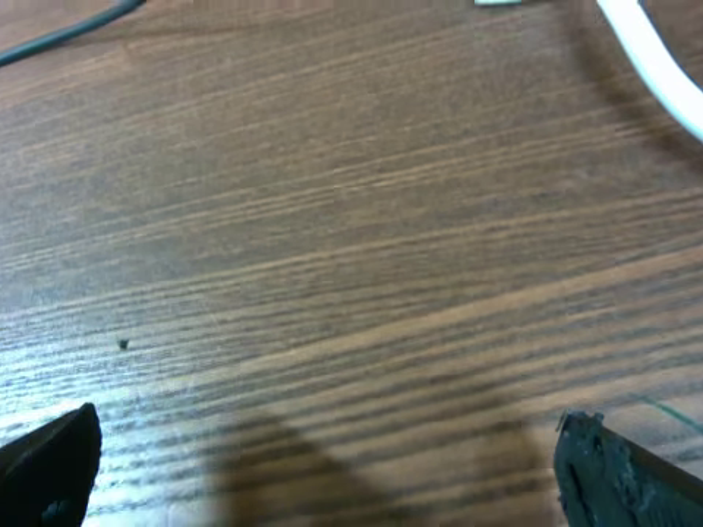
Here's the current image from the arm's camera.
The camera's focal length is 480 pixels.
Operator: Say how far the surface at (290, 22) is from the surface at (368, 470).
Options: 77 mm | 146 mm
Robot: 146 mm
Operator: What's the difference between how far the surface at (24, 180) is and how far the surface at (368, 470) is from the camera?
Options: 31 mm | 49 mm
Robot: 49 mm
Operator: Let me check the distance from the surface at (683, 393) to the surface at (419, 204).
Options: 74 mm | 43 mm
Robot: 74 mm
